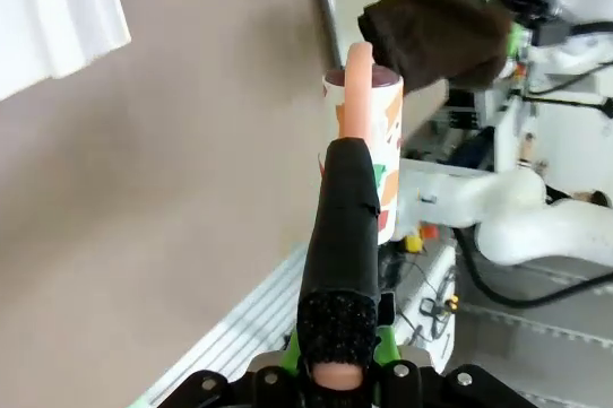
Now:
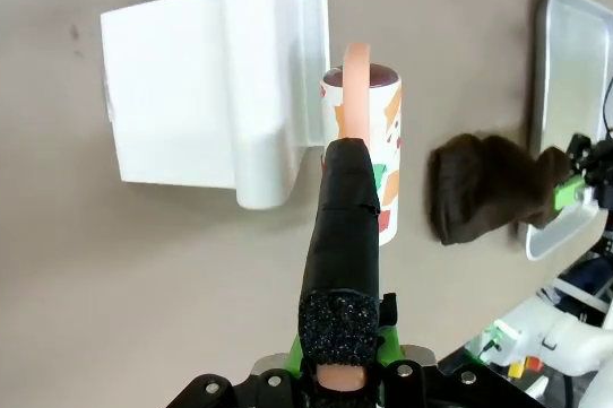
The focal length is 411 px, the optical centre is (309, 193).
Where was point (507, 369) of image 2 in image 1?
[404, 243]
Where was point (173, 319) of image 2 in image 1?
[51, 227]
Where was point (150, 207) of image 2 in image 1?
[7, 131]
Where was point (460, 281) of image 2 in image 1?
[302, 149]
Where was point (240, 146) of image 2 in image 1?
[50, 38]
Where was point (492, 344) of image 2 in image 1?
hidden
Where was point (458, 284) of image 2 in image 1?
[300, 151]
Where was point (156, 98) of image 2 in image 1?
out of view
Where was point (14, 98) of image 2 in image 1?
out of view
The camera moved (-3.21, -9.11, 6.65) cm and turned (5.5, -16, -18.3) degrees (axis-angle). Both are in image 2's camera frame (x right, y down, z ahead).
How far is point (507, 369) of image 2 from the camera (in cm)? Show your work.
Same point in image 1: (404, 243)
Lens distortion: too large to triangulate
Depth ≈ 89.9 cm
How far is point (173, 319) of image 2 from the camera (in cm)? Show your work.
Same point in image 1: (51, 227)
Lens distortion: too large to triangulate
Depth ≈ 28.8 cm
